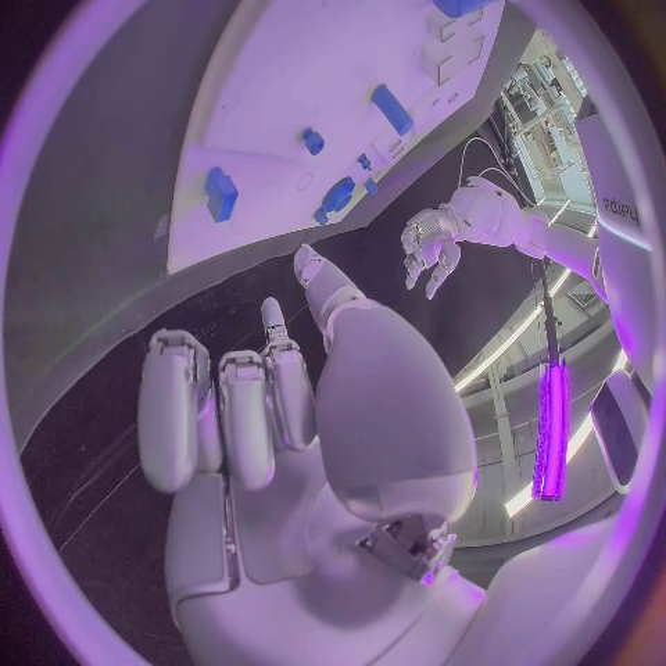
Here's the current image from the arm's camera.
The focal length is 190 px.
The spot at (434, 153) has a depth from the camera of 41 cm.
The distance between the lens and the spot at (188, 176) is 8 cm.
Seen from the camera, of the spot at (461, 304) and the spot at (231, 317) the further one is the spot at (461, 304).
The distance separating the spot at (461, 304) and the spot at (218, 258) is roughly 132 cm.
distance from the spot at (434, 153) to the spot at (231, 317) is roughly 87 cm
